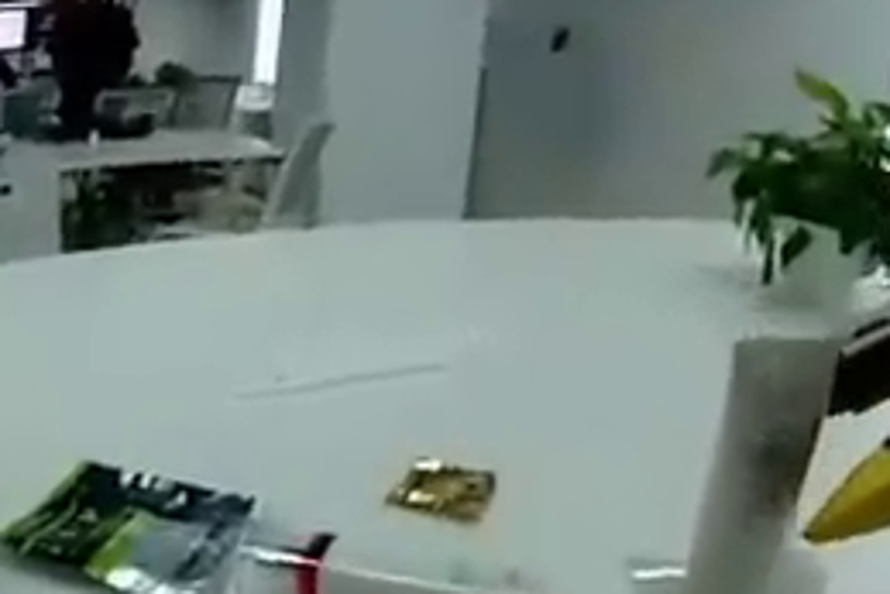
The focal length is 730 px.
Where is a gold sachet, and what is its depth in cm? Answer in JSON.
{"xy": [438, 489], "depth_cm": 49.2}
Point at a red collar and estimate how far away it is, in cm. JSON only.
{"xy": [310, 581], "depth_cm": 34.6}
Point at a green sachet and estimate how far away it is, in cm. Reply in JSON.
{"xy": [132, 527], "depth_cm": 39.4}
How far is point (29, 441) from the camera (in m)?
0.474
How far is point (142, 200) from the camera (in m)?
3.239
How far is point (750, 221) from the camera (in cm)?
109.7
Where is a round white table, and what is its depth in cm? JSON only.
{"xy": [544, 297], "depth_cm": 94.4}
